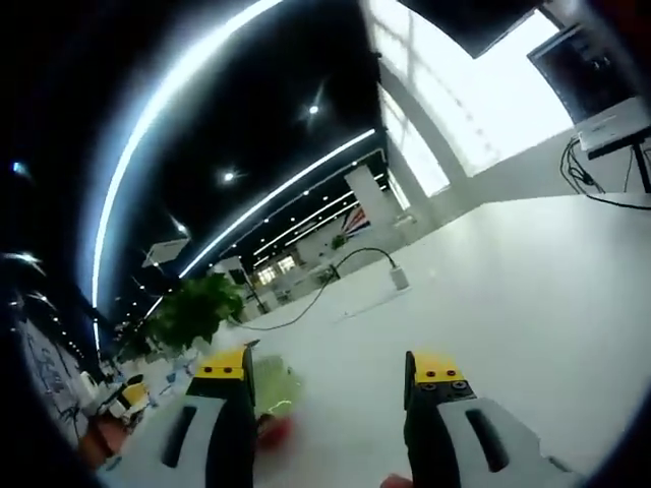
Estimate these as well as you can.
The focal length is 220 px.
(1) Of the two, the spot at (x=373, y=300) and the spot at (x=349, y=289), which one is farther back? Use a full sentence.
Solution: Measured from the camera, the farther of the spot at (x=373, y=300) and the spot at (x=349, y=289) is the spot at (x=349, y=289).
(2) Report the depth value at the spot at (x=404, y=127). Roughly is fine. Use a full sentence.
Solution: The range from the camera to the spot at (x=404, y=127) is 285 cm.
(3) What's the z-distance of the spot at (x=374, y=423) from the camera? Roughly is fine. Use a full sentence.
Solution: The estimated depth of the spot at (x=374, y=423) from the camera is 15 cm.
(4) Which object, the spot at (x=394, y=194) or the spot at (x=261, y=336), has more distance to the camera? Use a full sentence.
Solution: Between the spot at (x=261, y=336) and the spot at (x=394, y=194), the one that lies farther from the camera is the spot at (x=394, y=194).
(5) Report the point-to-point distance between the spot at (x=394, y=194) and the spot at (x=482, y=260). Roughly is fine. Use a full sentence.
Solution: The direct distance between the spot at (x=394, y=194) and the spot at (x=482, y=260) works out to 596 cm.
